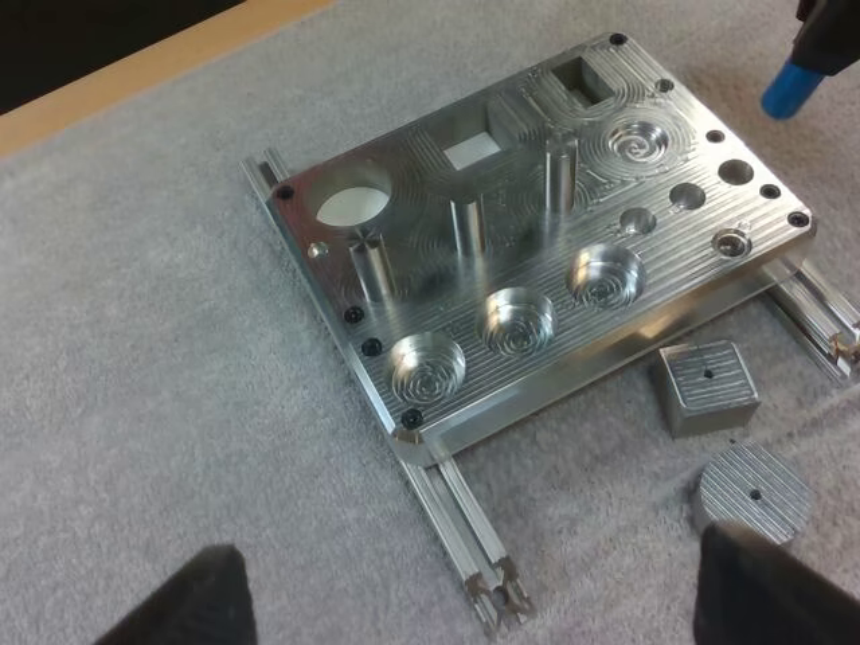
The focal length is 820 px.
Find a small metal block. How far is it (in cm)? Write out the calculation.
Pixel: (706, 390)
Endpoints: (659, 395), (750, 378)
Apparent span = √((750 − 659)² + (395 − 378)²) = 93 px
Physical span ≈ 4.5 cm
Distance = focal length × physical span ÷ apparent span = 820 × 4.5 ÷ 93 = 39.7 cm
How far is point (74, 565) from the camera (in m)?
0.43
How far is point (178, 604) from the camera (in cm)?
8.2
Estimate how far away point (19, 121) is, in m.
0.61
